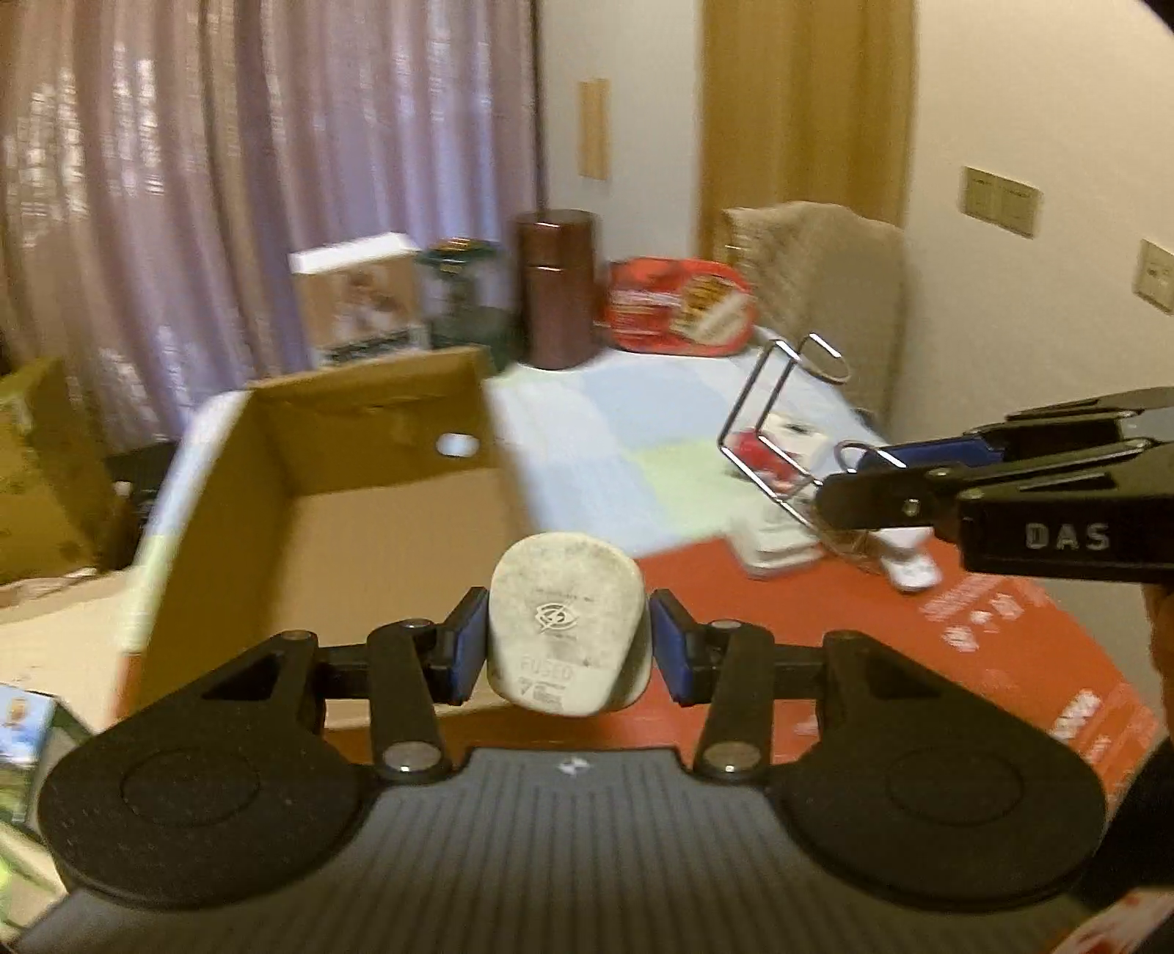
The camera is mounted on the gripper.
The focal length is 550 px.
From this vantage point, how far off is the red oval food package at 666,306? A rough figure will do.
approximately 71 centimeters
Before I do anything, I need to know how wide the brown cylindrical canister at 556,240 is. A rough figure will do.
approximately 10 centimeters
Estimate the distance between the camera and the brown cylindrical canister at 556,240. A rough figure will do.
approximately 62 centimeters
